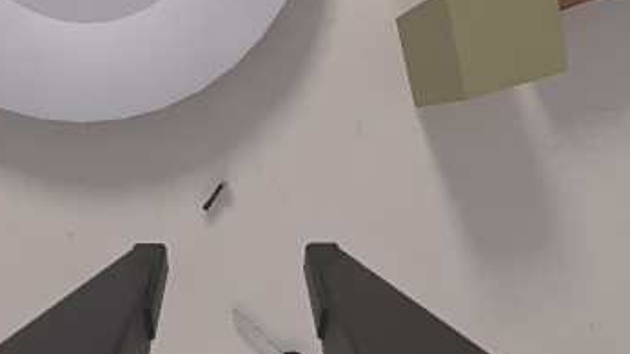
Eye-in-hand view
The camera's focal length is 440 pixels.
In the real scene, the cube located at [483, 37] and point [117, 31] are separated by 138 mm, point to point.
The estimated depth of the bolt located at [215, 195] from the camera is 188 mm.
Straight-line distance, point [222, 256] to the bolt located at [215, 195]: 29 mm.
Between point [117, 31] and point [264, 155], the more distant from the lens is point [264, 155].
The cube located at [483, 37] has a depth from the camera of 173 mm.
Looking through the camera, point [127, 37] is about 169 mm away.
